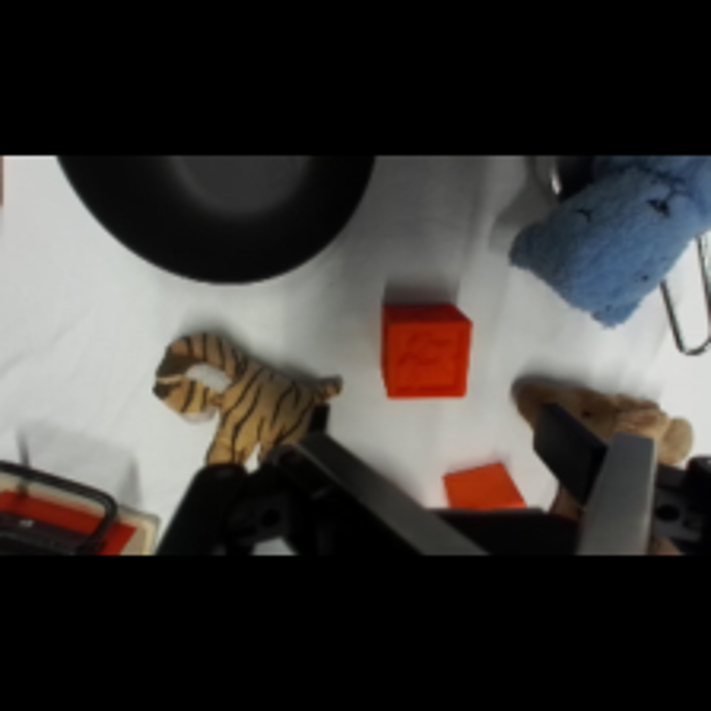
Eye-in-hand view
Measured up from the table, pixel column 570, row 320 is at 0.0cm.
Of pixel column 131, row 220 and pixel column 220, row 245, pixel column 220, row 245 is lower.
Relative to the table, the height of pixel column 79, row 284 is 0.0cm.
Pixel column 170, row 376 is 5.7cm above the table.
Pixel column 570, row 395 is 2.8cm above the table.
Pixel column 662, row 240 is 9.6cm above the table.
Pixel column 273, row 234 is 1.7cm above the table.
